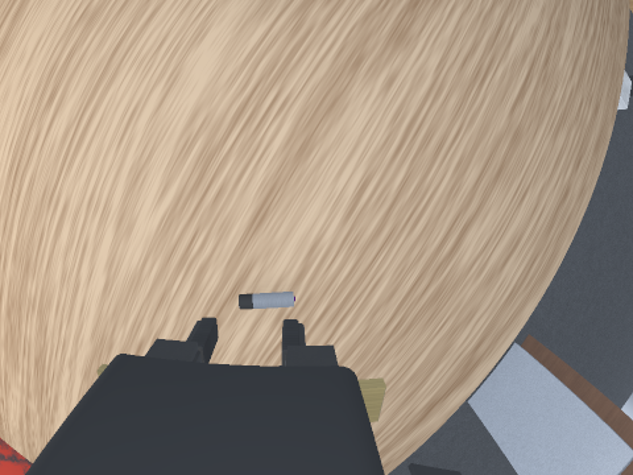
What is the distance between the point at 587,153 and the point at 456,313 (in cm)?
27.7

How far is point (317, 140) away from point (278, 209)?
2.68 inches

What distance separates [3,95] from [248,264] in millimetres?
367

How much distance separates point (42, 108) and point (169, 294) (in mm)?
249

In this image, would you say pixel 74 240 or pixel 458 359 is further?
pixel 458 359

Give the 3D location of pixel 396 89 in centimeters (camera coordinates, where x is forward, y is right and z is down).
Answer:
(25.5, 7.4, -13.4)

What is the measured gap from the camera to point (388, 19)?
239 millimetres

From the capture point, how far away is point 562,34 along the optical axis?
253 mm

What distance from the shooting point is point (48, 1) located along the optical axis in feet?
0.611

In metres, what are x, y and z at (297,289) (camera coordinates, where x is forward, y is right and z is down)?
(0.286, -0.017, 0.048)

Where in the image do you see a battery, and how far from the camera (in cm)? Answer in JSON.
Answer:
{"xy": [267, 300], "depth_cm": 27.1}

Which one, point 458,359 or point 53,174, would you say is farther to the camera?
point 458,359

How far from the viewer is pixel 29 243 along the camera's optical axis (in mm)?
246

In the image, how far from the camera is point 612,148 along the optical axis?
1.299 metres

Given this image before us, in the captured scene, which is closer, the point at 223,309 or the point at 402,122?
the point at 402,122

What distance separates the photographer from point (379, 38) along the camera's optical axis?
0.798ft

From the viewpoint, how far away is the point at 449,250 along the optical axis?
0.293 meters

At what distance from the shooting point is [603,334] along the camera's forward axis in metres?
1.615
